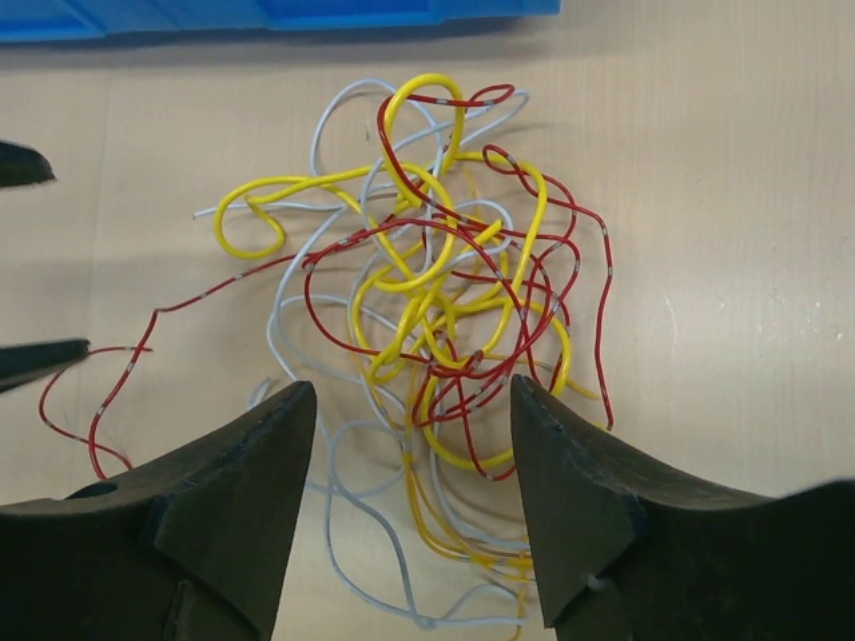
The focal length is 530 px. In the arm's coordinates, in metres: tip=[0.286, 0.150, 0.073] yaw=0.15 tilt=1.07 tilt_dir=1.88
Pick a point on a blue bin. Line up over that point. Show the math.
Blue bin: pixel (102, 26)
Where the gripper would land: (451, 397)
Gap right in the picture ≈ -0.141 m
Gap up in the picture ≈ 0.159 m
Picture right, in the arm's axes = (cos(yaw), sin(yaw)) = (cos(0.15), sin(0.15)) = (0.989, 0.149)
Picture up, in the arm's axes = (-sin(yaw), cos(yaw)) = (-0.149, 0.989)
Move = gap right × picture right + gap up × picture up = -0.141 × (0.989, 0.149) + 0.159 × (-0.149, 0.989) = (-0.163, 0.136) m
Target = tip + move = (0.286, 0.150) + (-0.163, 0.136) = (0.123, 0.286) m
Distance to move = √((-0.163)² + 0.136²) = 0.212 m
Lined up to begin with (within 0.02 m)? 0.212 ≥ 0.02, so no
